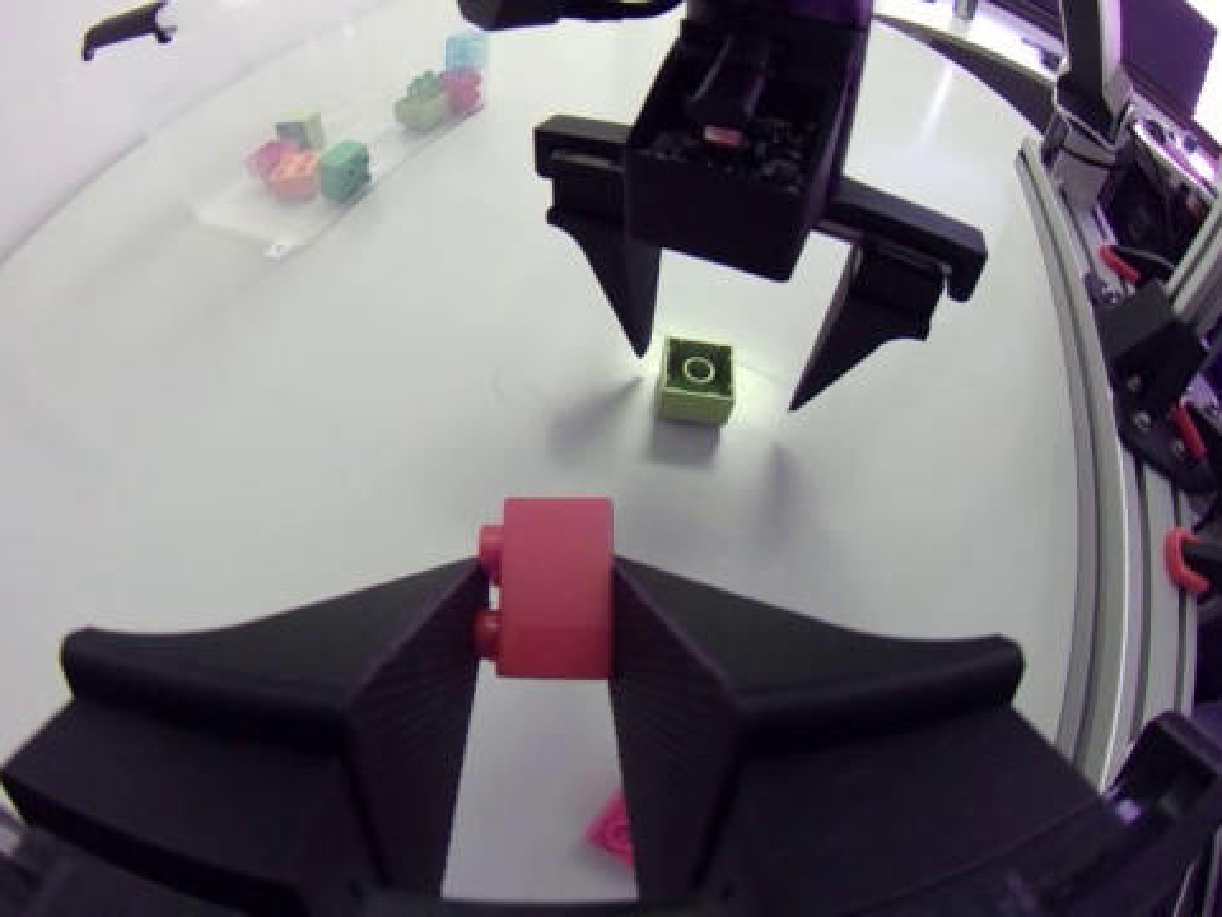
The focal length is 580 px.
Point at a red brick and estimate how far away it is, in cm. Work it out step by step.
Position in the image: (558, 576)
Endpoints: (543, 497), (543, 678)
Span in pixels = 678 - 497 = 181 px
Real span ≈ 3.2 cm
Distance from the camera = focal length * real span / span in pixels = 580 * 3.2 / 181 = 10.3 cm
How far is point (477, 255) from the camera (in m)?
0.321
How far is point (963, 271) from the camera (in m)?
0.147
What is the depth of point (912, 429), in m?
0.244
